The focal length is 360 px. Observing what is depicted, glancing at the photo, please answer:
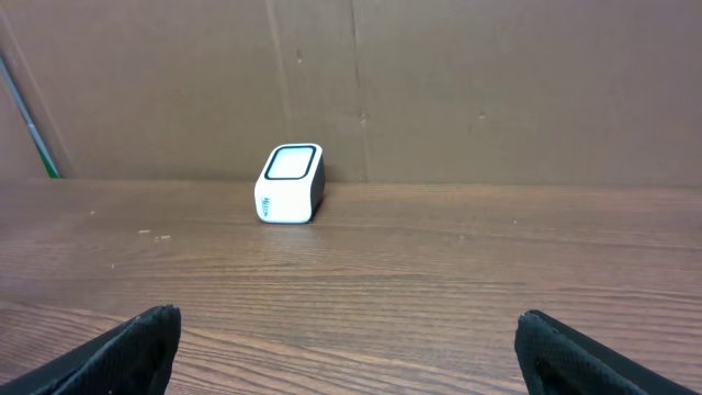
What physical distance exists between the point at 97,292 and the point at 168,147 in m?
0.415

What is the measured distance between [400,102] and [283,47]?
22.2cm

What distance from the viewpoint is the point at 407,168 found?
0.640m

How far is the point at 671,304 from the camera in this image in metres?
0.334

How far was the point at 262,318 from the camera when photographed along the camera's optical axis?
0.369 metres

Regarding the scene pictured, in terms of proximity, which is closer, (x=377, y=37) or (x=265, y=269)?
(x=265, y=269)

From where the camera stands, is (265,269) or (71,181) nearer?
(265,269)

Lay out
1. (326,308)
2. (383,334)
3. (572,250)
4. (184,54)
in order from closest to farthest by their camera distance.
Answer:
(383,334) → (326,308) → (572,250) → (184,54)

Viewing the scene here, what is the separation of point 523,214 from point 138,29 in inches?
29.68

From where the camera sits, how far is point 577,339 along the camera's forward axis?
7.3 cm

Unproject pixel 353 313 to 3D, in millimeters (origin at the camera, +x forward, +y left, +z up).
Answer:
(363, -6, -120)

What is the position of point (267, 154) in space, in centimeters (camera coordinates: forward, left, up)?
(71.1, 16.1, 8.4)

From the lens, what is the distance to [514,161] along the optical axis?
58.3cm

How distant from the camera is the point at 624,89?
497 mm

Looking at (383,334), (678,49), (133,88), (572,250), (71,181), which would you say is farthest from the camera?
(71,181)

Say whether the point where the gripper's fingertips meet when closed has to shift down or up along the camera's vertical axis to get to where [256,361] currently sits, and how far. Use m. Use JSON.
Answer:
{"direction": "down", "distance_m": 0.115}

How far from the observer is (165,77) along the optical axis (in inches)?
27.61

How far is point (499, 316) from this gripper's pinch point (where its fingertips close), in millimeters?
297

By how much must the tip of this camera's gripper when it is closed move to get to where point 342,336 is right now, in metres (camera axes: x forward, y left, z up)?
(0.242, 0.005, -0.098)

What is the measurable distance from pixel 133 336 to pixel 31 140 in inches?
45.03

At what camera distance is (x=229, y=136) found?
718 millimetres

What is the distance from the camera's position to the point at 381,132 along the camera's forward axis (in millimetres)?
624

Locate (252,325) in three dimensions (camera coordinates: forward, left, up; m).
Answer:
(0.362, 0.097, -0.132)

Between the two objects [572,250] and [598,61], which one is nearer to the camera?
[572,250]

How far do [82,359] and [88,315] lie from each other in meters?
0.429

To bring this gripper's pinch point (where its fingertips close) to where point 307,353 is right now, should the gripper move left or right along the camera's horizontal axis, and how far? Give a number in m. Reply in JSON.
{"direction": "left", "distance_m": 0.036}

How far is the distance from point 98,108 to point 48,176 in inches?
12.74
